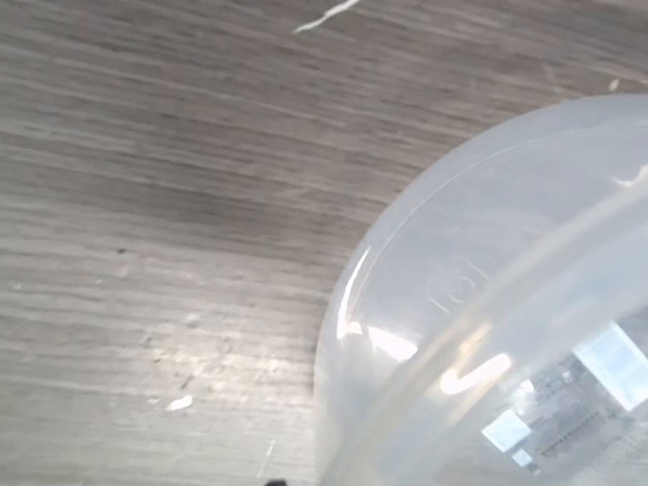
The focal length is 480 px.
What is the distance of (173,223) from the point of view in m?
0.129

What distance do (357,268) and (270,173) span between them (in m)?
0.036

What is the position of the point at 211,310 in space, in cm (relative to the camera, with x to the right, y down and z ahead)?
(-3.3, 1.8, 13.8)

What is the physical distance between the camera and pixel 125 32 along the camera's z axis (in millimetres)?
114

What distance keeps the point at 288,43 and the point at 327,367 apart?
0.088m

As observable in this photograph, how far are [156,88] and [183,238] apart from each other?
1.48 inches

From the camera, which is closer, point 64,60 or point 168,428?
point 64,60

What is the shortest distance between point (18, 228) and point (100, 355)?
1.58 inches

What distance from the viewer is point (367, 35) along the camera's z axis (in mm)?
125

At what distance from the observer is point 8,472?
0.460ft

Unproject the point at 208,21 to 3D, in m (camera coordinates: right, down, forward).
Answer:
(-0.029, -0.051, 0.117)

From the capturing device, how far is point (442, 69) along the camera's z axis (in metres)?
0.131

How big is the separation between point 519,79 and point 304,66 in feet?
0.196

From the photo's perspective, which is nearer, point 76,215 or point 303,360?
point 76,215

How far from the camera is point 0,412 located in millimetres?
135

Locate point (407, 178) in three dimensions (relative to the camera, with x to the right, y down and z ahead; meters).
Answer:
(0.023, -0.017, 0.138)

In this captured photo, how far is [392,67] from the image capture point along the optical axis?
128 mm

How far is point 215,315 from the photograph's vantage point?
0.139 meters

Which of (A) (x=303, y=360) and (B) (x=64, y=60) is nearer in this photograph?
(B) (x=64, y=60)

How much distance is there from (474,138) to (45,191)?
11.7cm

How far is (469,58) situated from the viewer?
0.430ft
